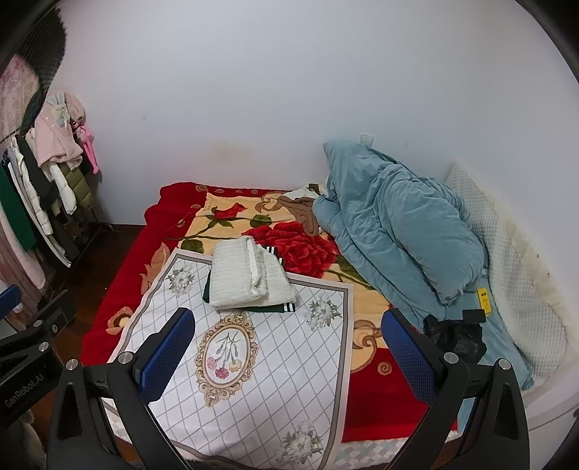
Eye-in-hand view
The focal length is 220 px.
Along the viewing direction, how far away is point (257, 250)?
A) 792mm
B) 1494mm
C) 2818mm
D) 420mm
A) 792mm
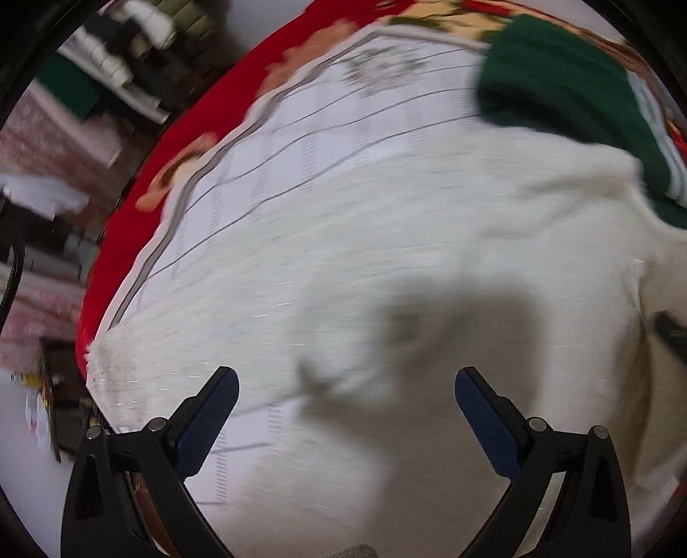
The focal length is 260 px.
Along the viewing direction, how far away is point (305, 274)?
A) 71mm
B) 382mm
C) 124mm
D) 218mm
D) 218mm
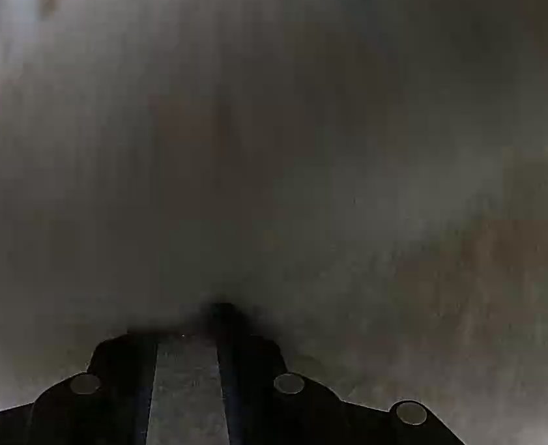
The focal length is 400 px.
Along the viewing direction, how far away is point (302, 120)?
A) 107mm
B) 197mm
A) 107mm
